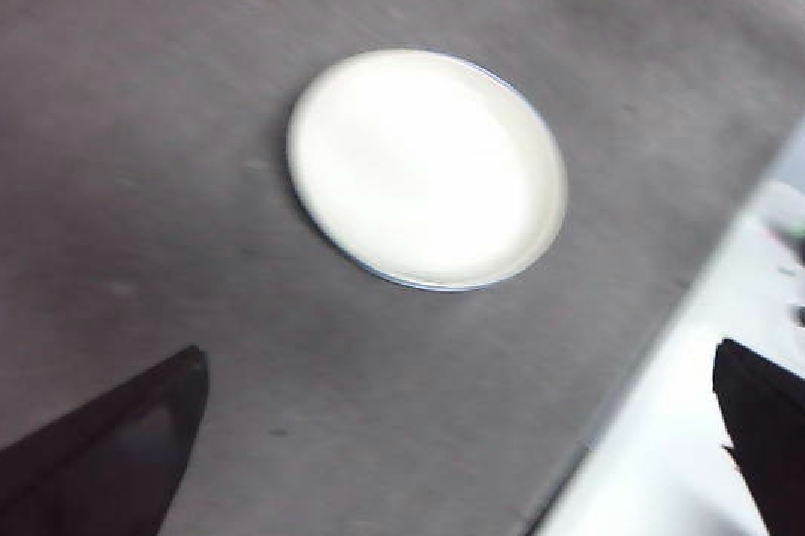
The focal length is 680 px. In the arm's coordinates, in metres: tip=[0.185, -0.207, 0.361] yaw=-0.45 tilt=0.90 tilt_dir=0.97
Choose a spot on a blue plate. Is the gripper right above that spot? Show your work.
Blue plate: pixel (425, 280)
Going straight down, the gripper lands at: (362, 529)
Offset right in the image: about 0.032 m
Offset up in the image: about 0.154 m
Image right, in the arm's axes = (cos(yaw), sin(yaw)) = (cos(-0.45), sin(-0.45)) = (0.900, -0.435)
Image up, in the arm's axes = (-sin(yaw), cos(yaw)) = (0.435, 0.900)
Move = offset right * image right + offset up * image up = 0.032 * (0.900, -0.435) + 0.154 * (0.435, 0.900) = (0.096, 0.125) m
Goal = tip + move = (0.185, -0.207) + (0.096, 0.125) = (0.281, -0.082) m
Distance to move = sqrt(0.096^2 + 0.125^2) = 0.158 m
Lined up (within 0.02 m)? 0.158 >= 0.02, so no
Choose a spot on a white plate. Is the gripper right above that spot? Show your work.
White plate: pixel (425, 169)
Going straight down, the gripper lands at: (362, 529)
Offset right in the image: about 0.030 m
Offset up in the image: about 0.246 m
Image right, in the arm's axes = (cos(yaw), sin(yaw)) = (cos(-0.45), sin(-0.45)) = (0.900, -0.435)
Image up, in the arm's axes = (-sin(yaw), cos(yaw)) = (0.435, 0.900)
Move = offset right * image right + offset up * image up = 0.030 * (0.900, -0.435) + 0.246 * (0.435, 0.900) = (0.134, 0.208) m
Goal = tip + move = (0.185, -0.207) + (0.134, 0.208) = (0.319, 0.001) m
Distance to move = sqrt(0.134^2 + 0.208^2) = 0.247 m
Lined up (within 0.02 m)? 0.247 >= 0.02, so no
